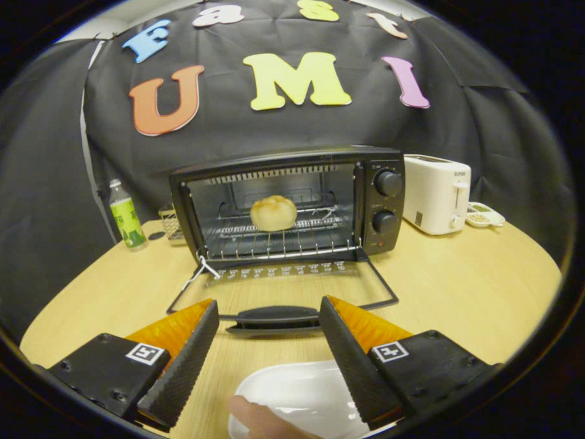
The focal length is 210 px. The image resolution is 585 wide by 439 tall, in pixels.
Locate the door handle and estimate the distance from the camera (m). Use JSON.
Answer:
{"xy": [276, 318], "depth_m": 0.180}

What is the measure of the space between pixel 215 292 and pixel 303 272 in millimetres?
135

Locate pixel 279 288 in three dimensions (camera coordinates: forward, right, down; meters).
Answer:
(0.277, -0.016, 0.110)

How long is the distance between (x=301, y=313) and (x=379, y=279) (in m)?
0.14

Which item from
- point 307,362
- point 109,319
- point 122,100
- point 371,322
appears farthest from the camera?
point 122,100

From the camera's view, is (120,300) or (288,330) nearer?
(288,330)

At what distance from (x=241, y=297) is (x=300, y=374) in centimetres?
15.2

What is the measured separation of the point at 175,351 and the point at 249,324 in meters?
0.13

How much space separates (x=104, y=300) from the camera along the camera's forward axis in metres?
0.23

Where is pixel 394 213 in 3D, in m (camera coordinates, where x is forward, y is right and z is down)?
(0.283, 0.150, -0.011)

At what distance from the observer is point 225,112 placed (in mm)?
564

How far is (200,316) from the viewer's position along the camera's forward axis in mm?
110

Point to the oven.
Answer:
(289,204)

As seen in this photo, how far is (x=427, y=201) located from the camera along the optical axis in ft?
1.15

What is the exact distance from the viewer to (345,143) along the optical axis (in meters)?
0.62

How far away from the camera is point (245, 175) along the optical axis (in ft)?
0.83

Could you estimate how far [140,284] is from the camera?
28.6 centimetres

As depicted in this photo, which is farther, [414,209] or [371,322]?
[414,209]

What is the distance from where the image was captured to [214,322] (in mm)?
122
